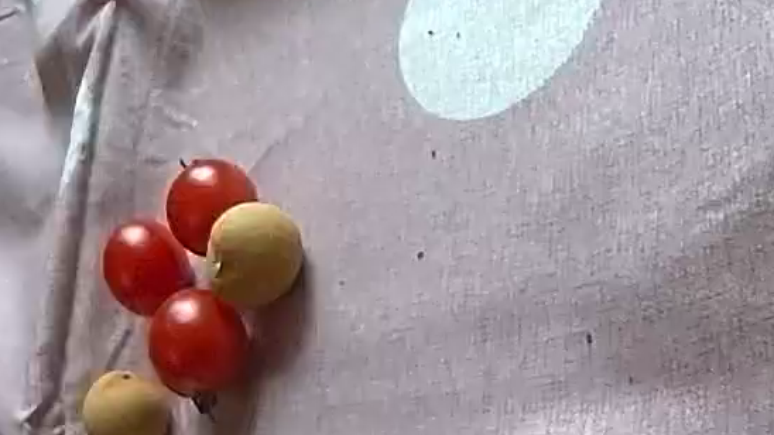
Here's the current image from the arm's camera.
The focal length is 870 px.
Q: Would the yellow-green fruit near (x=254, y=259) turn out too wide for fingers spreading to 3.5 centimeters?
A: no
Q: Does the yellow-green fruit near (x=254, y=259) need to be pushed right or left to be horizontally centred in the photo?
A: right
